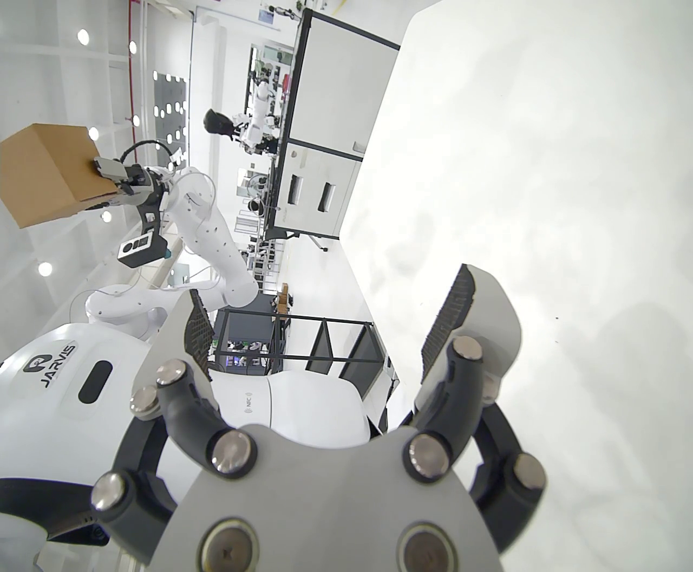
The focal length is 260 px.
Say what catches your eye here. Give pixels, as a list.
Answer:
- carton (46, 173)

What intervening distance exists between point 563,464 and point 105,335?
609 mm

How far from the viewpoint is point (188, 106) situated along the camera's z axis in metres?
5.73

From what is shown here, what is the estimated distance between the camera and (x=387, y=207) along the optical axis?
56.7 centimetres

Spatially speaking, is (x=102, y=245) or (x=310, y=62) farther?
(x=102, y=245)

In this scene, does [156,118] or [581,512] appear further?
[156,118]

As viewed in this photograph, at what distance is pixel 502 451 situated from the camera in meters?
0.07

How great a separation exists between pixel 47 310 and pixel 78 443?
6.02m

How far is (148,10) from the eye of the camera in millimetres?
4631

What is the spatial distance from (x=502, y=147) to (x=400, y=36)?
8.621ft

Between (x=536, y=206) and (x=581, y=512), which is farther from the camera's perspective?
(x=536, y=206)

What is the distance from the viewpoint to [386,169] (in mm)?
597

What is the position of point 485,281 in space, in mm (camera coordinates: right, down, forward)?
(54, 1, 91)

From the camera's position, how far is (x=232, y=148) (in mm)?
5689

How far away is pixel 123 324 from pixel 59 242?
5.83 meters

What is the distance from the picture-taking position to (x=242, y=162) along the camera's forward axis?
5.84 metres

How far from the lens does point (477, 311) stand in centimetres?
8.2

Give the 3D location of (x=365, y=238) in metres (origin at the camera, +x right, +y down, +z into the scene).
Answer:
(0.076, -0.104, 0.659)
